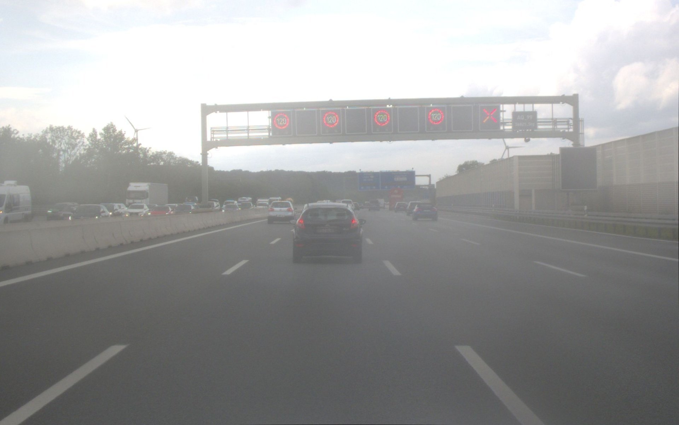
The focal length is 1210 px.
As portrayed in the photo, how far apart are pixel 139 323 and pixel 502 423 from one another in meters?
7.46

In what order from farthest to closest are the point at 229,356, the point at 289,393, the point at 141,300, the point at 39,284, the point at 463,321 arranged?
the point at 39,284
the point at 141,300
the point at 463,321
the point at 229,356
the point at 289,393

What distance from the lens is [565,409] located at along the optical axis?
8.79 m

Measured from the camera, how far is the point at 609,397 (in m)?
9.53

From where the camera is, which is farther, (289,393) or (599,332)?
(599,332)

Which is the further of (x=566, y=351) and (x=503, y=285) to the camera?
(x=503, y=285)

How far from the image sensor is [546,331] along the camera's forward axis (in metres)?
14.3

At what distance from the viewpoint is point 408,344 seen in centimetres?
1294

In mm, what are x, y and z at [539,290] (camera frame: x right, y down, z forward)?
(3448, 1387, 20656)

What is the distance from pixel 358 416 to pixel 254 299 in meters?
10.3

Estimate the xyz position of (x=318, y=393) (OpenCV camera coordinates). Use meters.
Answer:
(-0.15, 1.48, 9.75)

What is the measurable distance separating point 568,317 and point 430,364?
5.28 meters

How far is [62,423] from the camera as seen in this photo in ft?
27.2

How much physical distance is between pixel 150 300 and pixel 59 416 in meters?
9.72

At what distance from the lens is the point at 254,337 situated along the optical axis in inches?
525

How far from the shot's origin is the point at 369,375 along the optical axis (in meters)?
10.6

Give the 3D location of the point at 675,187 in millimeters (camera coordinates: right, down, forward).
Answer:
(19690, -1166, 70530)

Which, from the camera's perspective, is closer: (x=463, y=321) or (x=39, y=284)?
(x=463, y=321)

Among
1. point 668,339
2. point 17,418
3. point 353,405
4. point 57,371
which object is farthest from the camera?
point 668,339

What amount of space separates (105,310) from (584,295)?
783 cm

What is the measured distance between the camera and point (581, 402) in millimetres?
9305

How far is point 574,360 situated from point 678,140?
61410 millimetres

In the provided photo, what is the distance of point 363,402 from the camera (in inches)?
361
